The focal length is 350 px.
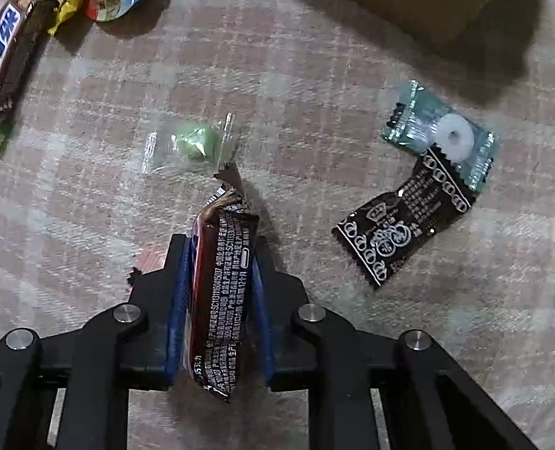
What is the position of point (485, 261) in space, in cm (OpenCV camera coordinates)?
(8.5, 1.9, 12.6)

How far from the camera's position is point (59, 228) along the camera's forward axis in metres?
0.140

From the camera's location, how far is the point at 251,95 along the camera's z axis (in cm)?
13.1

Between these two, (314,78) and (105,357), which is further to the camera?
(314,78)

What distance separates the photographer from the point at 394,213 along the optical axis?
0.121 m

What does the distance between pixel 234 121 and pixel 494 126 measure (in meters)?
0.110

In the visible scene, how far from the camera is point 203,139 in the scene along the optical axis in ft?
0.415

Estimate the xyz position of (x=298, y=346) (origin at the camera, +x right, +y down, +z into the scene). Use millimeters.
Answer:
(5, 28, 77)

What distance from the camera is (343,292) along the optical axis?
0.131 metres

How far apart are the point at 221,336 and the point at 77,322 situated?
8.1 cm

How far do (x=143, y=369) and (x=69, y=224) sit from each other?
0.340 feet

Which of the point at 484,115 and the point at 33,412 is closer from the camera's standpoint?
the point at 33,412

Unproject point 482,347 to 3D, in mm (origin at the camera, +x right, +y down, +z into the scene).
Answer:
(90, 56, 127)

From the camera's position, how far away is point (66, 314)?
14.3 centimetres

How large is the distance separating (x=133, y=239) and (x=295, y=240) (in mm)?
66

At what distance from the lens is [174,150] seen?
13.5 cm

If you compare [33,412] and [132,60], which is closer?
[33,412]

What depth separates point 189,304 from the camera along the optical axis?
111 mm

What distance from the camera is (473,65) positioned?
0.122 metres

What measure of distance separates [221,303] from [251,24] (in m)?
0.110

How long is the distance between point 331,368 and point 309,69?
0.356 ft
